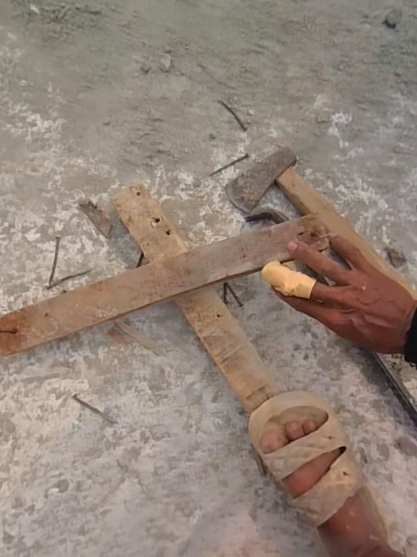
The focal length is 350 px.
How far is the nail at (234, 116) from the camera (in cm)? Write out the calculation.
Edges: (220, 99), (246, 130)
Actual size ≈ 6.8 cm
Apparent size = √((246 - 220)² + (130 - 99)²) = 40 px
Depth = focal length × actual size / apparent size = 350 × 6.8 / 40 = 59.5 cm
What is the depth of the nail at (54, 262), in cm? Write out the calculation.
Edges: (58, 236), (50, 288)
Actual size ≈ 8.1 cm
Apparent size = √((58 - 50)² + (288 - 236)²) = 53 px
Depth = focal length × actual size / apparent size = 350 × 8.1 / 53 = 53.5 cm
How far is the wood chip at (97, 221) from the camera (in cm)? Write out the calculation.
Edges: (80, 201), (109, 237)
Actual size ≈ 7.2 cm
Apparent size = √((109 - 80)² + (237 - 201)²) = 46 px
Depth = focal length × actual size / apparent size = 350 × 7.2 / 46 = 54.8 cm
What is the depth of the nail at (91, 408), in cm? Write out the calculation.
Edges: (72, 395), (115, 423)
Actual size ≈ 7.3 cm
Apparent size = √((115 - 72)² + (423 - 395)²) = 51 px
Depth = focal length × actual size / apparent size = 350 × 7.3 / 51 = 50.1 cm
